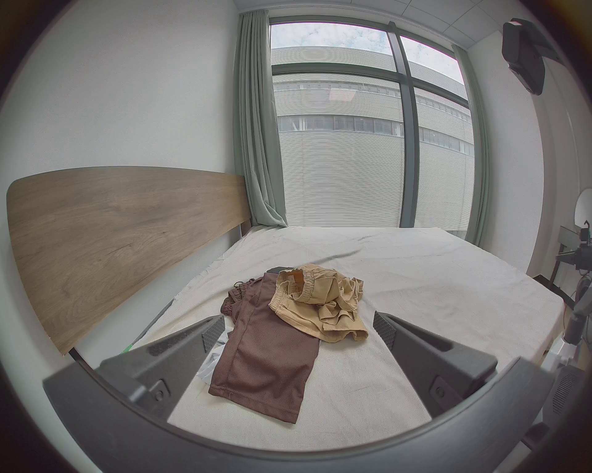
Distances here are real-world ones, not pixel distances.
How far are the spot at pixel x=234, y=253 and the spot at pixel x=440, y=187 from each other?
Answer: 2.06 meters
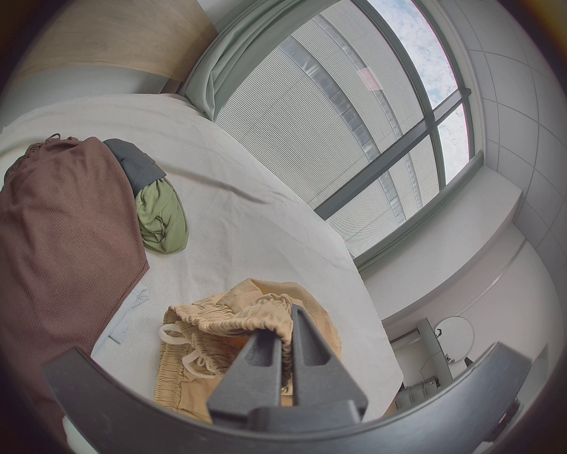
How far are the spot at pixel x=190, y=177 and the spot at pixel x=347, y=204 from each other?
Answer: 1.44 meters
